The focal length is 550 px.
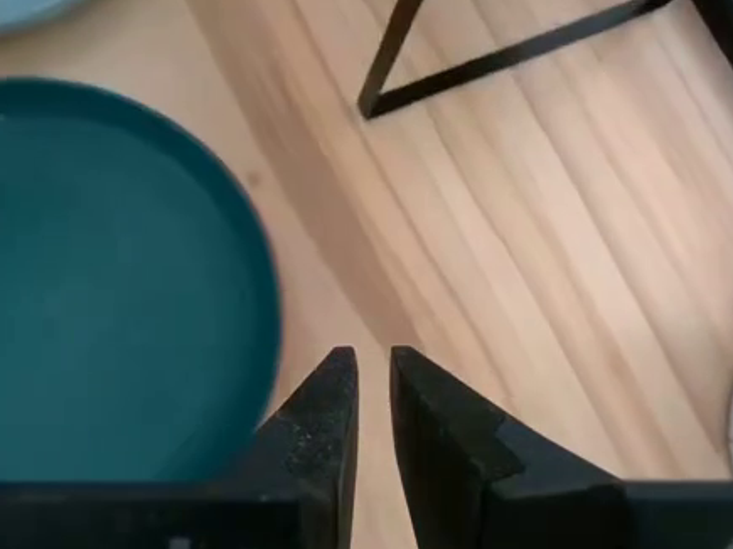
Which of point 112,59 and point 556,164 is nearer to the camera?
point 112,59

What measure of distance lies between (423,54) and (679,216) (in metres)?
0.163

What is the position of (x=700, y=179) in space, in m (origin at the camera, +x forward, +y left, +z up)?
(0.313, -0.183, 0.052)

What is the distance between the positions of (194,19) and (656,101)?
0.833 feet

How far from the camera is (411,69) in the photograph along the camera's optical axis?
0.285m

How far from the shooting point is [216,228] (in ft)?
0.793

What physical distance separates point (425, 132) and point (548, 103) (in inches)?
2.87

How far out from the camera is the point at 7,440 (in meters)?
0.210

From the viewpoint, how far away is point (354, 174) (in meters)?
0.268

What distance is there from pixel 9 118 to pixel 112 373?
0.118m

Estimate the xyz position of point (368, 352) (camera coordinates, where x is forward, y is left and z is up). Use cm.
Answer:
(25.4, 0.0, -3.6)

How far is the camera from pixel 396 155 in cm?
27.5

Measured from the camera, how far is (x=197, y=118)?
25.6 cm

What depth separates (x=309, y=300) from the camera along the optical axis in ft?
0.828

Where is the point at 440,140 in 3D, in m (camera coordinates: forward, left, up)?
(0.282, -0.037, 0.068)

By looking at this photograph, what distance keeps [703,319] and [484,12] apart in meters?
0.200

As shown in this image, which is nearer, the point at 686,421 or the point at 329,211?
the point at 329,211

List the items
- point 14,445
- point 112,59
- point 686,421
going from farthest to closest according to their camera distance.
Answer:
point 686,421
point 112,59
point 14,445

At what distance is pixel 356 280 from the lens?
259mm

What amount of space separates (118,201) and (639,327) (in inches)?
10.27

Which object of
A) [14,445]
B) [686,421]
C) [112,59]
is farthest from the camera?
[686,421]

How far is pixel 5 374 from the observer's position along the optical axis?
0.215 meters

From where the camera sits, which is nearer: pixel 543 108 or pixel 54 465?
pixel 54 465
